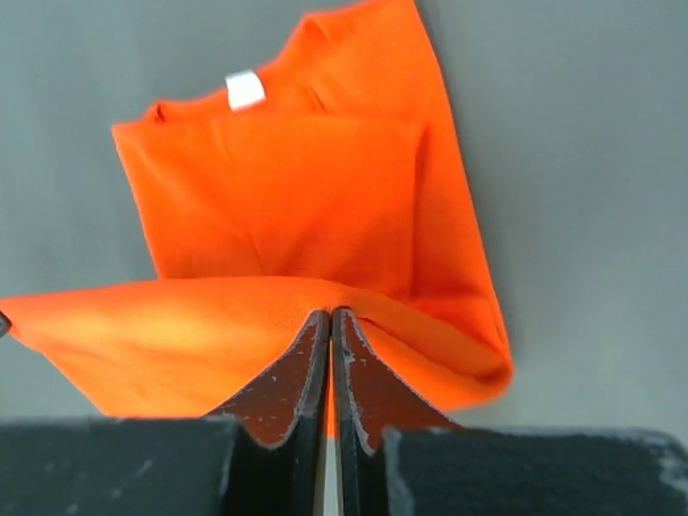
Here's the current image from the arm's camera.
the spot at column 656, row 24 distance from lens (inches): 9.4
sensor-to-spot at column 262, row 345 distance (inches): 7.3
sensor-to-spot at column 659, row 293 distance (inches): 9.7
the spot at column 408, row 56 depth (inches): 11.1
the spot at column 596, row 244 depth (inches): 10.1
the spot at column 17, row 285 depth value (inches): 17.9
camera range to the spot at column 351, row 223 (inches): 11.8
